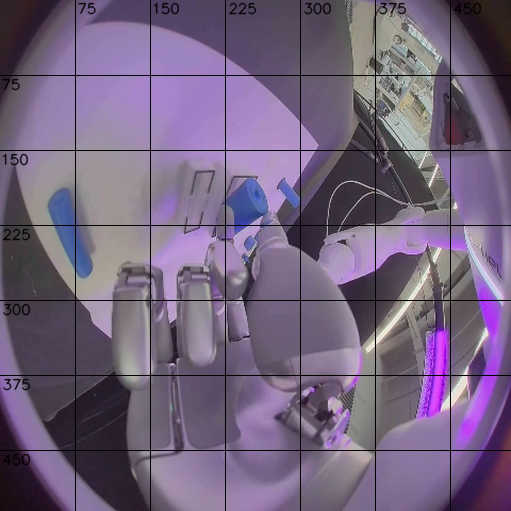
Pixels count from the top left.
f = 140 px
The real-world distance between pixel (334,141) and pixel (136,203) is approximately 46.5 centimeters.
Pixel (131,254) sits 10.5 centimeters from the camera.
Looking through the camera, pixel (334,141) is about 32.1 centimeters away.
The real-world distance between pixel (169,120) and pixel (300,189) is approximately 36.6 centimeters.
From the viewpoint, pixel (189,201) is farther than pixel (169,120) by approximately 4.6 centimeters.
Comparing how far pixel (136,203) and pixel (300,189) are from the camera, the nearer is pixel (136,203).
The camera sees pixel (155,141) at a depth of 6.7 centimeters.
